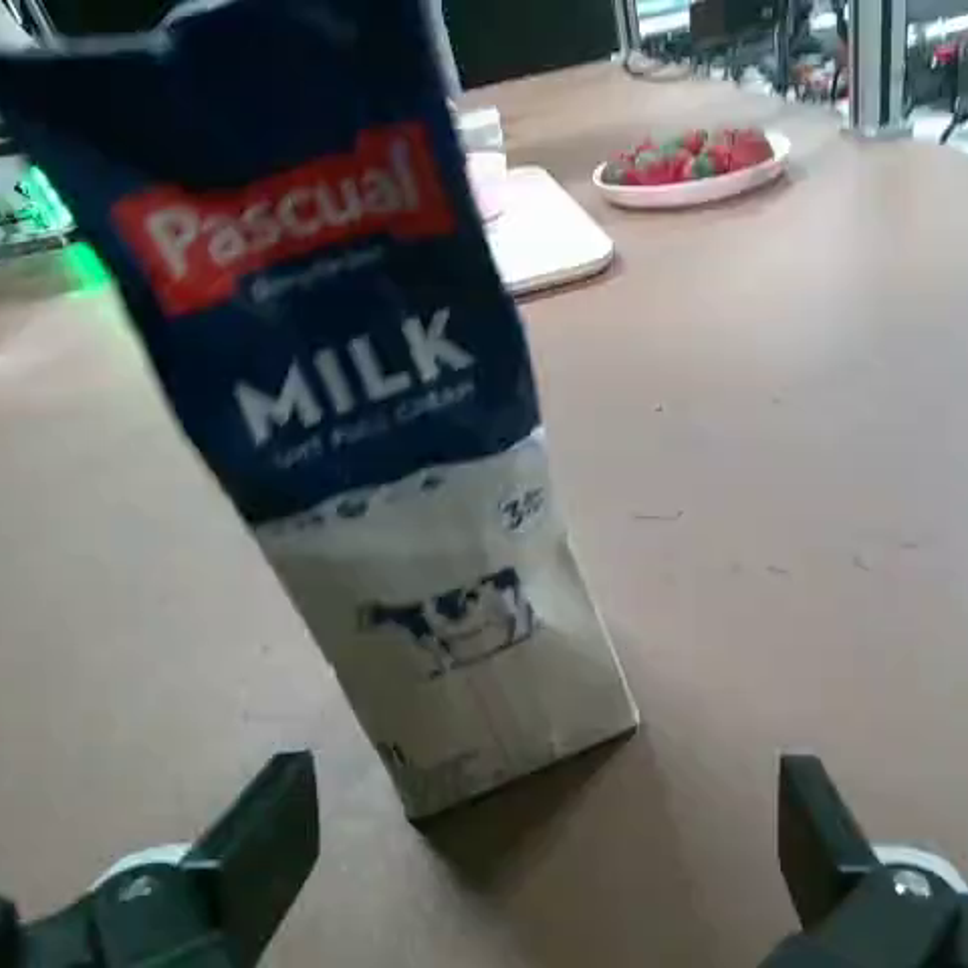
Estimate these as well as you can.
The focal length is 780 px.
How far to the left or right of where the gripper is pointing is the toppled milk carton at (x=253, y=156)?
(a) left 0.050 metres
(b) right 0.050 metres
(a) left 0.050 metres
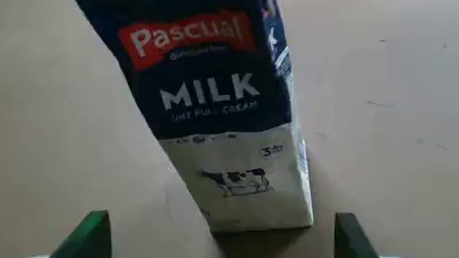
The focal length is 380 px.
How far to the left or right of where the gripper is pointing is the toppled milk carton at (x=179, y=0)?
left 0.016 metres
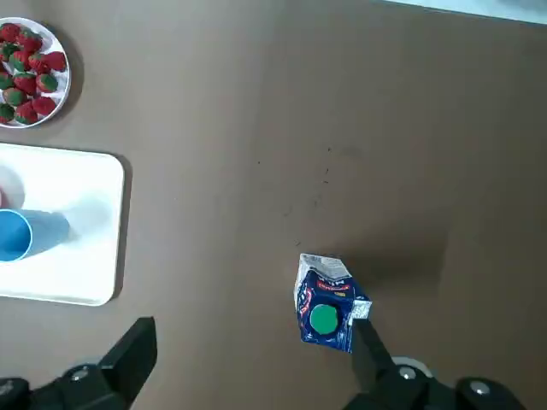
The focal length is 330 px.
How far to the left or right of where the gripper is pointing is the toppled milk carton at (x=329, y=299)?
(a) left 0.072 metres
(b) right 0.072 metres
(b) right 0.072 metres
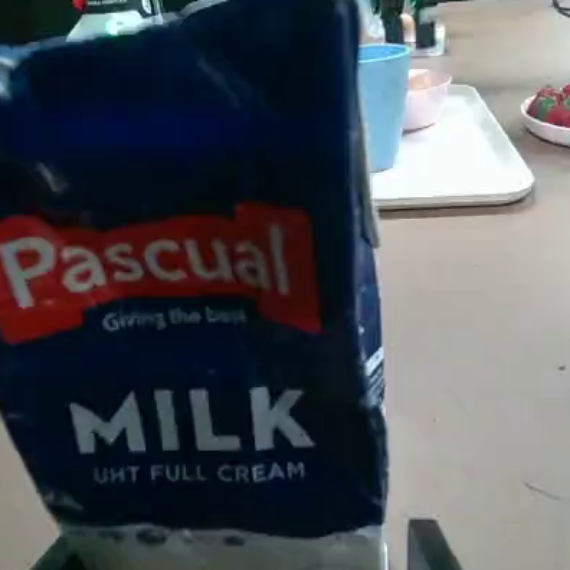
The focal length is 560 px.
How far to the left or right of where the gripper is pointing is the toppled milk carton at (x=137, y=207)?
left 0.012 metres
